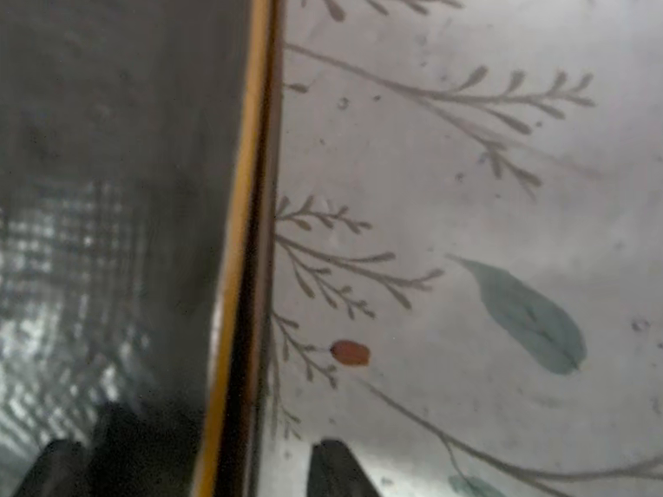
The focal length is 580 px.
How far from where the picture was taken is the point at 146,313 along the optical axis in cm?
9.4

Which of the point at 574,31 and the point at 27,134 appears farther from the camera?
the point at 574,31

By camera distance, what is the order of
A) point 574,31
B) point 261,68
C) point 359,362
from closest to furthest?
point 261,68 < point 574,31 < point 359,362

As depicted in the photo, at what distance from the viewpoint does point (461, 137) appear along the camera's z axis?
0.123 m

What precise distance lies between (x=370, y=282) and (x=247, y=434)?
47 mm

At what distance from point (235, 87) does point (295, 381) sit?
0.249 ft

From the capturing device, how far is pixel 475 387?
5.21 inches

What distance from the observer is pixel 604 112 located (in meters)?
0.118

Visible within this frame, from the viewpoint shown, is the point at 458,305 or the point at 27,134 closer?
the point at 27,134

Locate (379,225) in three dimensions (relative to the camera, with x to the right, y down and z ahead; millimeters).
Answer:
(9, -5, 129)

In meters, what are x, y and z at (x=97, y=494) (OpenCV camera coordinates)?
(-0.041, 0.039, 0.102)

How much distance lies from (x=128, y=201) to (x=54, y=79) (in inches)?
0.96

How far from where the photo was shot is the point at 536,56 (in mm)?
118

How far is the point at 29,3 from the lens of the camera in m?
0.088

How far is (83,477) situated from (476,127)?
93 millimetres

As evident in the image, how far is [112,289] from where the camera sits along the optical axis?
9.5 centimetres

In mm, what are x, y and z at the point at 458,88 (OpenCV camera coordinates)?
(24, -30, 121)

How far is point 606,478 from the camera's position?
13.2 centimetres

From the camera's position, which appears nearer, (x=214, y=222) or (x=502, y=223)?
(x=214, y=222)

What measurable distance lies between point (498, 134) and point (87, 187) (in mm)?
79

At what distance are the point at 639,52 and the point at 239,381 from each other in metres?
0.088

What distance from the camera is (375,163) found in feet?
0.416

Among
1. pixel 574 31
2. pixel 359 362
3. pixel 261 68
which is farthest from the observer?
pixel 359 362
